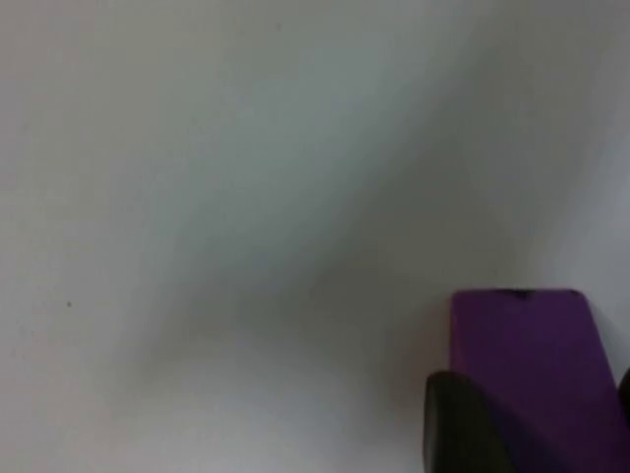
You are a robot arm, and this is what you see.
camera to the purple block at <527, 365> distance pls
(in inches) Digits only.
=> 4.5
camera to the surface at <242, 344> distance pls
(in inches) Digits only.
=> 5.0
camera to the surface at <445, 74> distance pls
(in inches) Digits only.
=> 4.8
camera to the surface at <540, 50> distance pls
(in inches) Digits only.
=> 4.8
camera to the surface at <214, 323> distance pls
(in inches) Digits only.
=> 5.0
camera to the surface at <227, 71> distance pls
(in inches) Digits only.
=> 4.8
